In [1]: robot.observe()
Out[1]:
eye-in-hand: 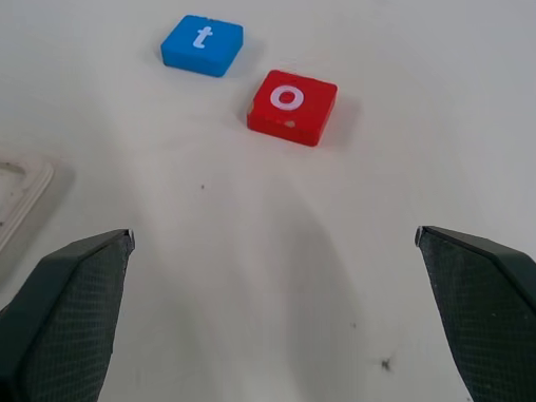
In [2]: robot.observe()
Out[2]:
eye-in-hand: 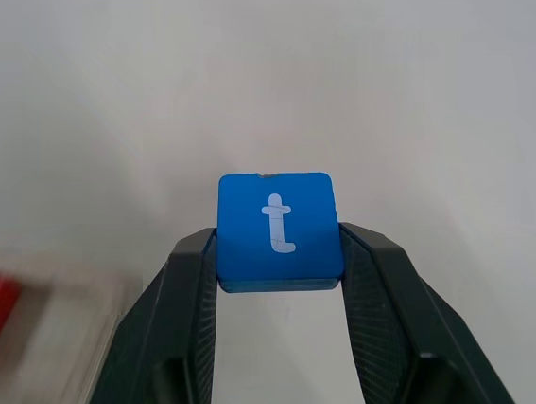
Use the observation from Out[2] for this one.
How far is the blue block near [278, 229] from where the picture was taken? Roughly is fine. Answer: The blue block near [278, 229] lies at roughly 10 centimeters from the camera.
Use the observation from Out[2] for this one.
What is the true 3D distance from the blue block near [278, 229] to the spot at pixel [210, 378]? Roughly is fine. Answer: The estimated distance from the spot at pixel [210, 378] to the blue block near [278, 229] is 4 centimeters.
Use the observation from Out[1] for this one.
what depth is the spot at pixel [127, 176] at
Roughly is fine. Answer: Along the camera's viewing axis, the spot at pixel [127, 176] is 16 centimeters out.
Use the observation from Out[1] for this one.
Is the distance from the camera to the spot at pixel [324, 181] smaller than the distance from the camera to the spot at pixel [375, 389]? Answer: No
